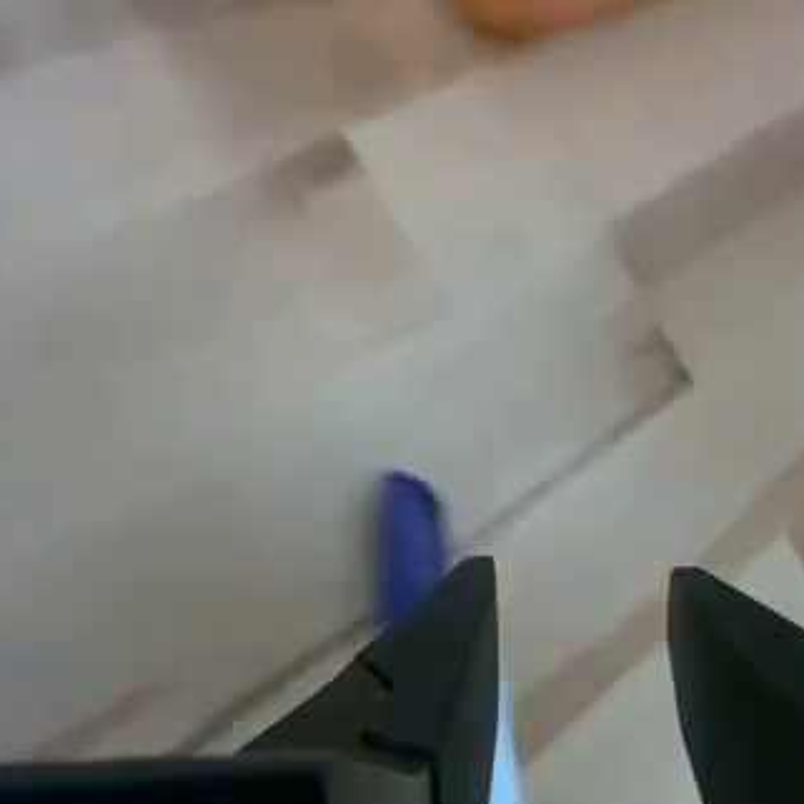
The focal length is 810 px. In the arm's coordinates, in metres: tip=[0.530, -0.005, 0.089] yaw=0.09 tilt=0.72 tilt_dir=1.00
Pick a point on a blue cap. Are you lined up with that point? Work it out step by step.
Blue cap: at (409, 537)
Where the gripper would land if it went straight down: (423, 607)
Offset right in the image ≈ -0.006 m
Offset up in the image ≈ 0.014 m
Image right, in the arm's axes = (cos(yaw), sin(yaw)) = (cos(0.09), sin(0.09)) = (0.996, 0.090)
Image up, in the arm's axes = (-sin(yaw), cos(yaw)) = (-0.090, 0.996)
Move = offset right × image right + offset up × image up = -0.006 × (0.996, 0.090) + 0.014 × (-0.090, 0.996) = (-0.007, 0.013) m
Goal = tip + move = (0.530, -0.005) + (-0.007, 0.013) = (0.523, 0.008) m
Distance to move = √((-0.007)² + 0.013²) = 0.015 m
Lined up (within 0.02 m)? 0.015 < 0.02, so yes
